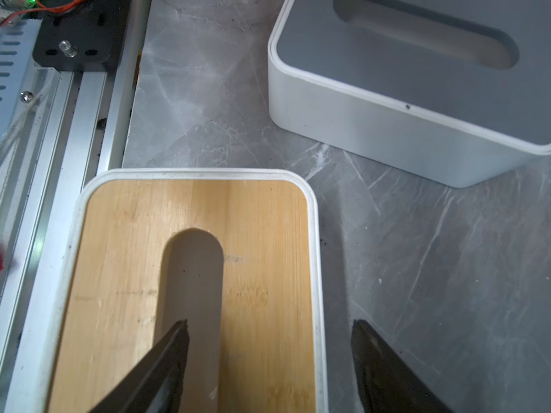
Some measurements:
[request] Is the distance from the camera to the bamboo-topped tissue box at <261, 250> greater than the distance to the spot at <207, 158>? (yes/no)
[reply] No
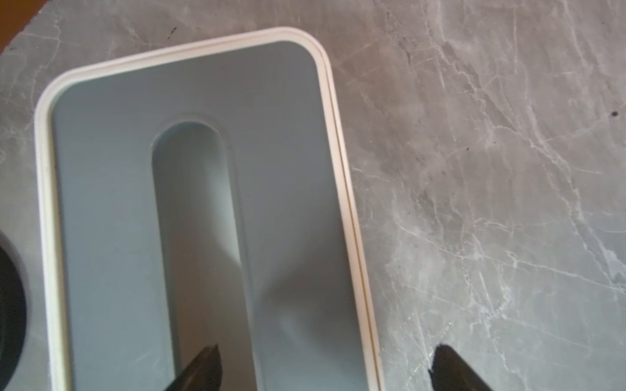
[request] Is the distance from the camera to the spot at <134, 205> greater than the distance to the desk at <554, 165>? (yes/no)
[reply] No
